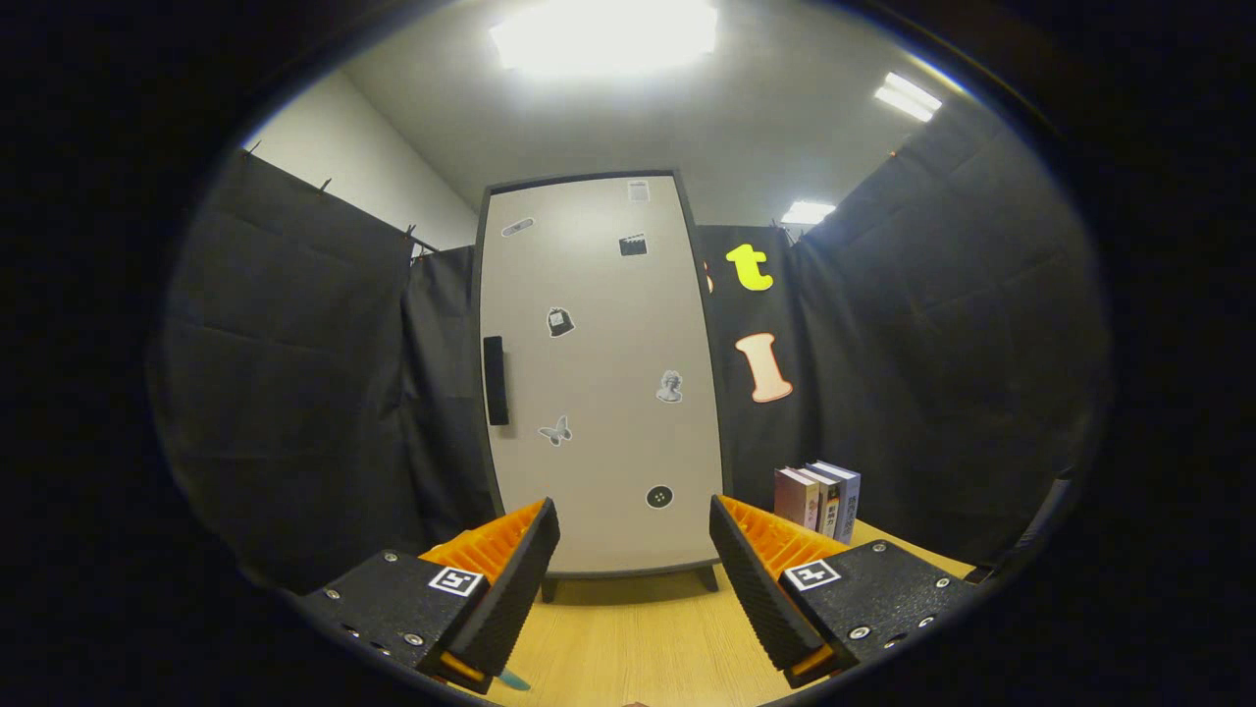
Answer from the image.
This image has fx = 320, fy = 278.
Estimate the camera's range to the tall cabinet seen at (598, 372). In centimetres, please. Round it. 43cm
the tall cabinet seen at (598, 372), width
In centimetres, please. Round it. 32cm
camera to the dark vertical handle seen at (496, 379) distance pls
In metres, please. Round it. 0.42m
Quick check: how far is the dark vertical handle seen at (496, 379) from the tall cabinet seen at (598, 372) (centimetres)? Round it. 14cm
